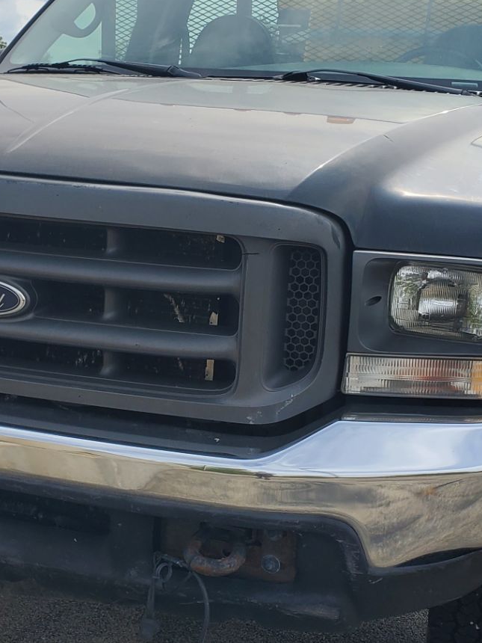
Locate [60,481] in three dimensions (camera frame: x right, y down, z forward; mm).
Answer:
(-345, 306, 2237)

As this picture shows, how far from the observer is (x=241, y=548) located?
7.33 feet

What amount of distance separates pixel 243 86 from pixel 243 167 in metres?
0.89

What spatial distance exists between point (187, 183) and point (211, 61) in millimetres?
1317

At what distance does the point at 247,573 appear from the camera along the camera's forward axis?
2291 mm

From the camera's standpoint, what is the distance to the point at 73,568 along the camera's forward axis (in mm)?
2315

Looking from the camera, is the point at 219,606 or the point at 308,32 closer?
the point at 219,606

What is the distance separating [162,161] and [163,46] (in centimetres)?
144

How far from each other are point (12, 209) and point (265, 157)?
507 millimetres

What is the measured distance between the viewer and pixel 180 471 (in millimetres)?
2145

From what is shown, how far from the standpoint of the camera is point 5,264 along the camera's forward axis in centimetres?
232

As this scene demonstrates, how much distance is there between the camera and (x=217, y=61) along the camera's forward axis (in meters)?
3.43

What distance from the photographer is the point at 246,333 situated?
7.14 feet

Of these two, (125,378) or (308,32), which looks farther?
(308,32)

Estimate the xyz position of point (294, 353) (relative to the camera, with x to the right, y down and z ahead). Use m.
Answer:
(0.10, 0.06, 2.22)

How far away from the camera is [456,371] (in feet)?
7.25

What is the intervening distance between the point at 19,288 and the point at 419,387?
2.64 feet

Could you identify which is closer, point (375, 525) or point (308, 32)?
point (375, 525)

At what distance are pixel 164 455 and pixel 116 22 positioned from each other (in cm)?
211

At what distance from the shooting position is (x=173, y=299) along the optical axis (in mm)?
2286

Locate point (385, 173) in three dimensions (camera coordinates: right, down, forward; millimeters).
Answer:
(282, -288, 2295)
